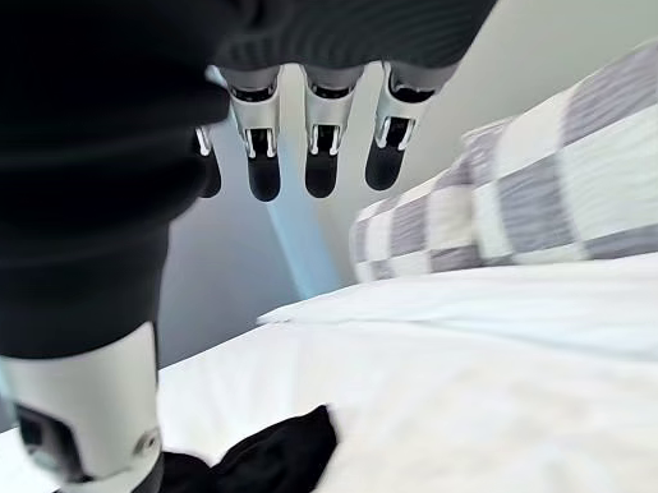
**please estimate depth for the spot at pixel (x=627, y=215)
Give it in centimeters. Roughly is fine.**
54 cm

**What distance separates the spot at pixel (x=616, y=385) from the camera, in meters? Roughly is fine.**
0.16 m

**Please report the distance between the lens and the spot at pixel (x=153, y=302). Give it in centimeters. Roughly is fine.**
7 cm

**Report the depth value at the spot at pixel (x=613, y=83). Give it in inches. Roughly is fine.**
22 in

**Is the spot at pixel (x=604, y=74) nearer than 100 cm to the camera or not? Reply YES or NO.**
YES

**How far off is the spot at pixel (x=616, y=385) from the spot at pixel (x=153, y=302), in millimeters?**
176 mm

